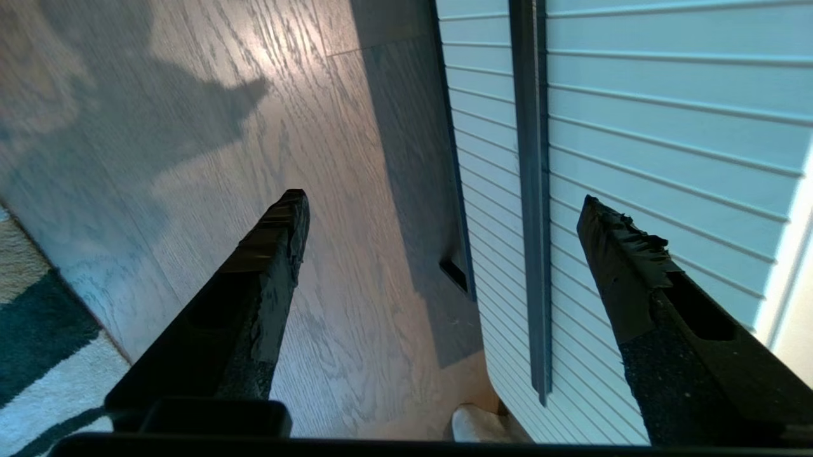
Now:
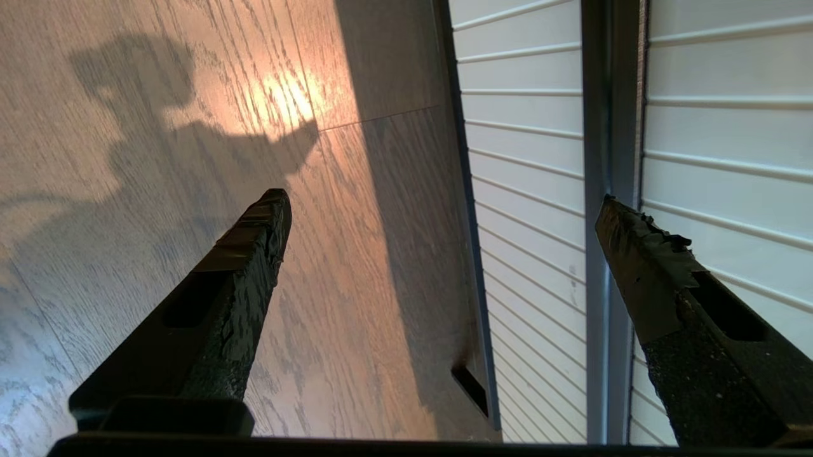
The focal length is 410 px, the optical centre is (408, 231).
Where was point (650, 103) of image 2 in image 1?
[547, 17]
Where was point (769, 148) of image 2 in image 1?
[598, 40]
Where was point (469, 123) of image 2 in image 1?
[445, 44]
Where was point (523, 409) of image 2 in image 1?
[490, 270]
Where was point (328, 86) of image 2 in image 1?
[334, 18]
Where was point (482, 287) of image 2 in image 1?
[459, 181]
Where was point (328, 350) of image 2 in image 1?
[339, 241]
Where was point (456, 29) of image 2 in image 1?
out of view
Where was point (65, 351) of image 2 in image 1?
[140, 234]
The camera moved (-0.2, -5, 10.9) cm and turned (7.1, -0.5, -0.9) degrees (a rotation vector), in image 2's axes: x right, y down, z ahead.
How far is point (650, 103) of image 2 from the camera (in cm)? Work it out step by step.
In image 1: (547, 17)
Lens distortion: small
With the camera's turn undone = (547, 17) rotated by (-7.1, 0.5, 0.9) degrees = (546, 80)
Shift in x = 546 - 650 = -104 px
Pixels from centre = 546 - 408 = 138 px
Depth = (focal length * move right - pixels from centre * move ahead) / shift = (410 * (-0.2) - 138 * 10.9) / (-104) = (-82 - 1504.2) / (-104) = -1586.2 / (-104) = 15.3 cm
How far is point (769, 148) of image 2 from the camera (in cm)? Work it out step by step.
In image 1: (598, 40)
Lens distortion: small
With the camera's turn undone = (598, 40) rotated by (-7.1, 0.5, 0.9) degrees = (596, 101)
Shift in x = 596 - 769 = -173 px
Pixels from centre = 596 - 408 = 188 px
Depth = (focal length * move right - pixels from centre * move ahead) / shift = (410 * (-0.2) - 188 * 10.9) / (-173) = (-82 - 2049.2) / (-173) = -2131.2 / (-173) = 12.3 cm
